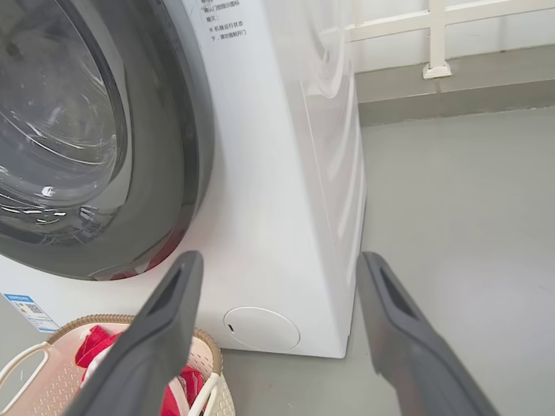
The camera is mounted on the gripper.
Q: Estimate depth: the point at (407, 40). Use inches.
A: 48.9
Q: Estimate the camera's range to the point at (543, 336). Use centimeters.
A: 54.2
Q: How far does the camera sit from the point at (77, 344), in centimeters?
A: 56.9
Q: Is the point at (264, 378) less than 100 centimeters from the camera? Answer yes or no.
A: Yes.
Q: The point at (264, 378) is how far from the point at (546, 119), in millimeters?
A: 963
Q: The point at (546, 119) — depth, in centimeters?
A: 101.2
